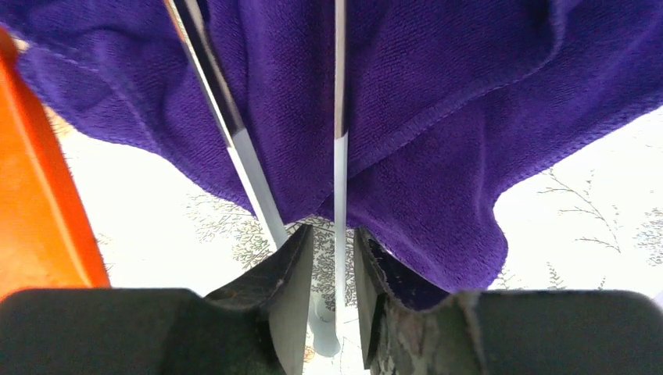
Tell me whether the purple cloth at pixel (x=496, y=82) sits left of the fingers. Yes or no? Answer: No
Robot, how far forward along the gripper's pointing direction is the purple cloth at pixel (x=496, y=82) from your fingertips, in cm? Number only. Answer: 3
